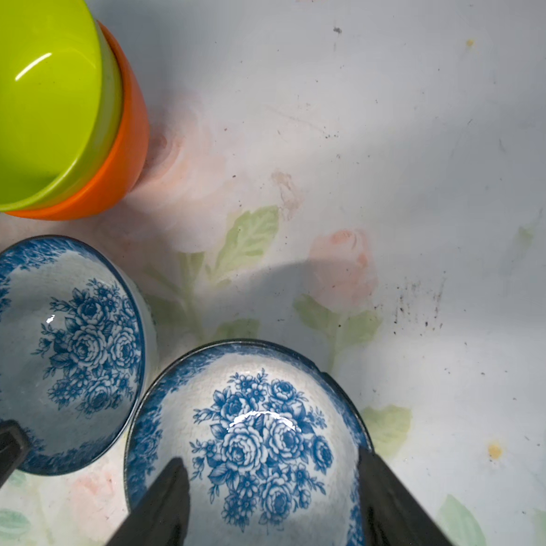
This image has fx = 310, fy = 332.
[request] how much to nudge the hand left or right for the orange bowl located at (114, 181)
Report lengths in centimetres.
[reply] left by 8.5 cm
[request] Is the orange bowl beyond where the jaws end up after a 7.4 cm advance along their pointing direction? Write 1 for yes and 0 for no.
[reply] 1
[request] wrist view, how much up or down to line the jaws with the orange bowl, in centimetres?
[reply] up by 6.0 cm
